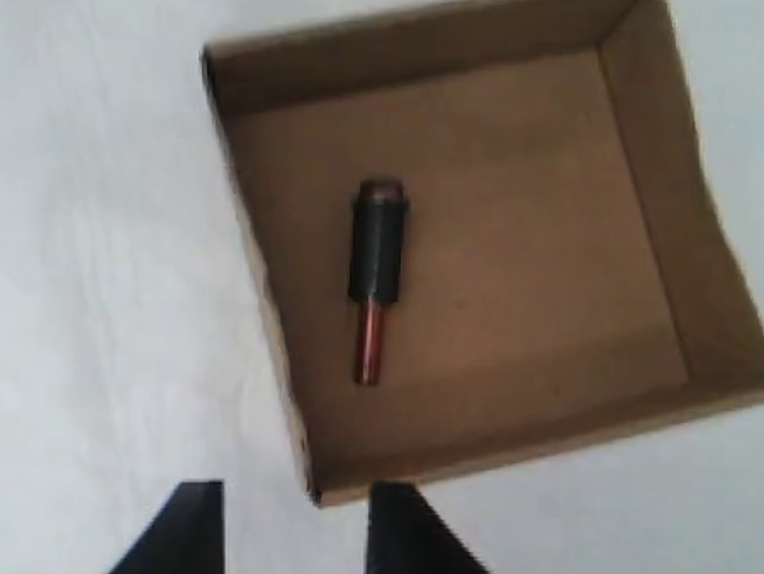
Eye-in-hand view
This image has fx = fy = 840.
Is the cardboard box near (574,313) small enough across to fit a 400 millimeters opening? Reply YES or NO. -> YES
